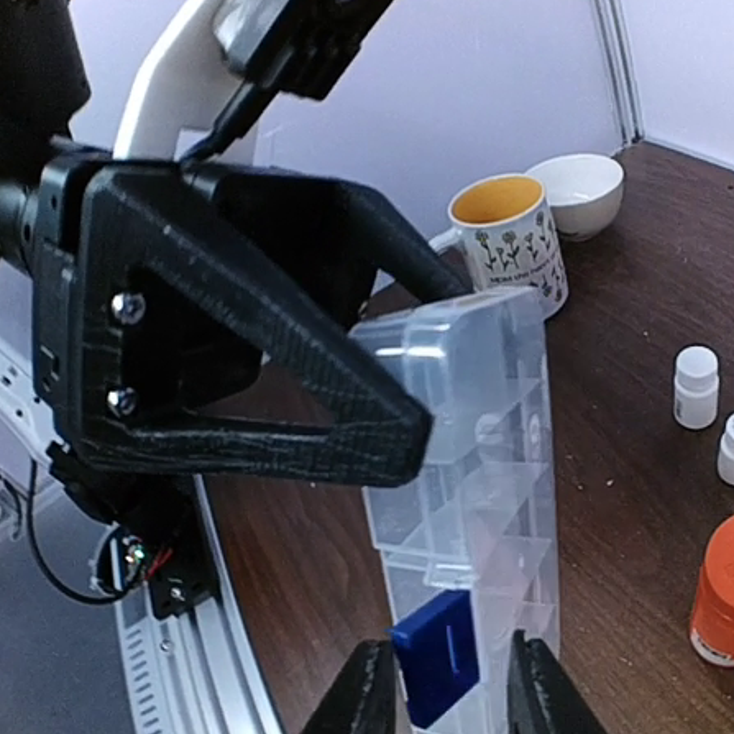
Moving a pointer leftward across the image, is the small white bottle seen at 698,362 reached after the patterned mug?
No.

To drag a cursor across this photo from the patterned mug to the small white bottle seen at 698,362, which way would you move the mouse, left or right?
Right.

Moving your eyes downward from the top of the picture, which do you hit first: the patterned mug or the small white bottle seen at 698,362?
The patterned mug.

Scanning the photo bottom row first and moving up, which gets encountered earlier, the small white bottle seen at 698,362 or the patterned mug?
The small white bottle.

